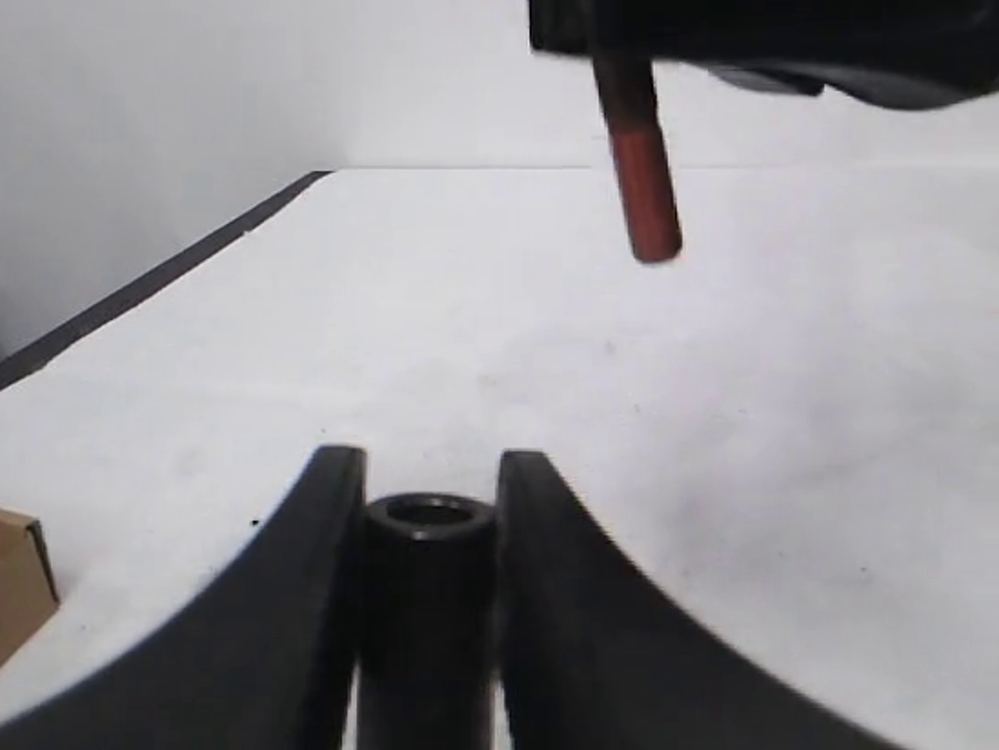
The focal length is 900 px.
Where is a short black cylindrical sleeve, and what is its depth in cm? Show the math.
Position in the image: (424, 608)
Edges: (360, 621), (493, 625)
Size in pixels = √((493 − 360)² + (625 − 621)²) = 133 px
Real size ≈ 1.6 cm
Depth = focal length × real size / size in pixels = 900 × 1.6 / 133 = 10.8 cm
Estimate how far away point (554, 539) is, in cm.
9.2
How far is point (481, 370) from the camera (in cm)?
48.3
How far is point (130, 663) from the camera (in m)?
0.069
